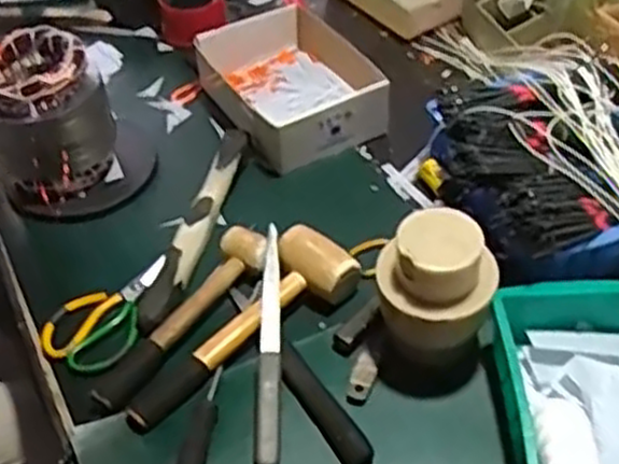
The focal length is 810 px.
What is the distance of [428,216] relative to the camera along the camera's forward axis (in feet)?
2.47

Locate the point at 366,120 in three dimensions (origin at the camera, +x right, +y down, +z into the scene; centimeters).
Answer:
(7.4, -14.4, 106.0)

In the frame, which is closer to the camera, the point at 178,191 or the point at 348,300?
the point at 348,300

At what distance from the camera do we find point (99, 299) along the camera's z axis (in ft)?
2.98

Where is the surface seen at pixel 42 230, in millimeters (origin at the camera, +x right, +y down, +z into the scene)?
(-367, -1, 1111)

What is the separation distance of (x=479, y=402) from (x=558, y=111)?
0.35 m

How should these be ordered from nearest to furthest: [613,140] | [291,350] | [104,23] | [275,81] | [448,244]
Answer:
[448,244] < [291,350] < [613,140] < [275,81] < [104,23]

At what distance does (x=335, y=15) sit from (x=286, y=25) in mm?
167

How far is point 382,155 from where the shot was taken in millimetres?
1070

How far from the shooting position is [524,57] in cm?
107.1

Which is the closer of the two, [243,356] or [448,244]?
[448,244]

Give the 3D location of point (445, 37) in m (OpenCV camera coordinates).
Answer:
(0.202, -0.289, 1.227)

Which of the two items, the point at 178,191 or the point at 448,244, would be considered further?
the point at 178,191

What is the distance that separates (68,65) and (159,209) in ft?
0.95

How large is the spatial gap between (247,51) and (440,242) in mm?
545

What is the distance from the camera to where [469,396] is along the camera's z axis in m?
0.81

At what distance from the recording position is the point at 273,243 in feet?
2.97

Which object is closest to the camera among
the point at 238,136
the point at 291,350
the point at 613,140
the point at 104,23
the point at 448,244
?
the point at 448,244

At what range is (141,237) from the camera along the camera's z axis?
1.17 metres

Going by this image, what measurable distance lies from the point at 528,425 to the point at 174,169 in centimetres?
63.4

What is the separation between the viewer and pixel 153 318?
2.874 feet

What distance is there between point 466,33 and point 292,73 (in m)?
0.26

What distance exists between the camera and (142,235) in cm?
117.2
